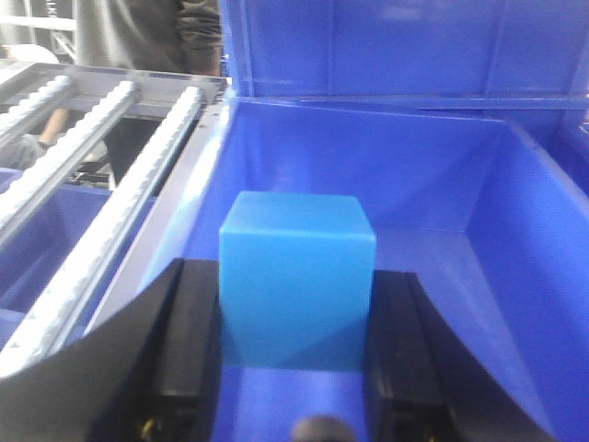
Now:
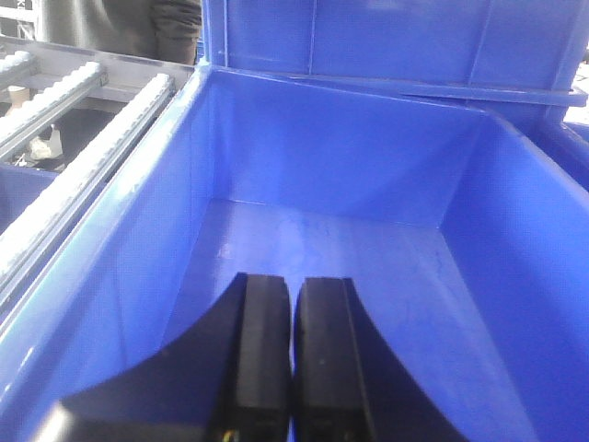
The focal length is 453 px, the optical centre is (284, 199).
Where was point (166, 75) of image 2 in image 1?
[195, 88]
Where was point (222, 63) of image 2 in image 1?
[247, 93]
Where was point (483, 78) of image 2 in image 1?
[500, 86]
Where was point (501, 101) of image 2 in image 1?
[519, 107]
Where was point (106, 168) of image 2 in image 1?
[148, 189]
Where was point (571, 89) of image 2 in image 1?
[587, 92]
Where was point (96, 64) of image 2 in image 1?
[129, 83]
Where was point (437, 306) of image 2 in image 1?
[463, 311]
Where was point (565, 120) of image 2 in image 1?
[584, 123]
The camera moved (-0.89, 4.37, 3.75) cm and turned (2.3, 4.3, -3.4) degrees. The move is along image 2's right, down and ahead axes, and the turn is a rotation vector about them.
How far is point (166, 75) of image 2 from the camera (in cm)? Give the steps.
Match in image 1: (195, 88)
Lens distortion: small
With the camera's turn undone = (195, 88) rotated by (-2.3, -4.3, 3.4) degrees = (166, 99)
Parallax in y = 99 - 75 = 24 px
Pixels from centre = 99 - 199 = -100 px
Depth = (focal length × move down - pixels from centre × move ahead) / parallax = (453 × 4.37 - (-100) × 3.75) / 24 = (1979.61 - (-375)) / 24 = 2354.61 / 24 = 98.1 cm
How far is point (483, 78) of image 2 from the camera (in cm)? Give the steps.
Match in image 1: (500, 86)
Lens distortion: small
With the camera's turn undone = (500, 86) rotated by (-2.3, -4.3, 3.4) degrees = (464, 120)
Parallax in y = 120 - 78 = 42 px
Pixels from centre = 120 - 199 = -79 px
Depth = (focal length × move down - pixels from centre × move ahead) / parallax = (453 × 4.37 - (-79) × 3.75) / 42 = (1979.61 - (-296.25)) / 42 = 2275.86 / 42 = 54.2 cm
